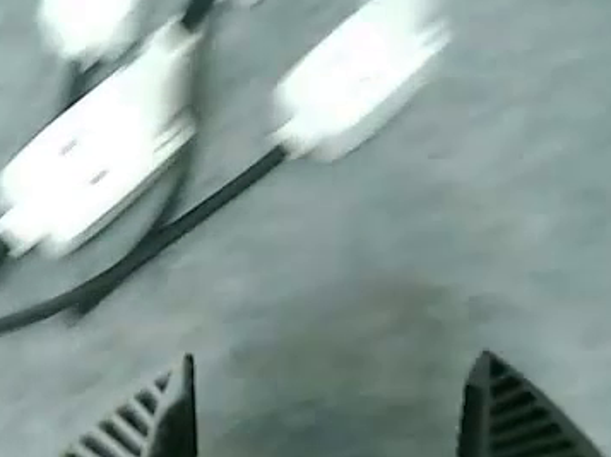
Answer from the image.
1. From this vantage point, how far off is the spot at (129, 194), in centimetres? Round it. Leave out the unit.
20
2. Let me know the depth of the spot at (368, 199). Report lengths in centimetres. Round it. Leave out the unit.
21
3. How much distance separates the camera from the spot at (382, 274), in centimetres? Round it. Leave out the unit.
20
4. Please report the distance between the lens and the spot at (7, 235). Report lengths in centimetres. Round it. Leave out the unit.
19
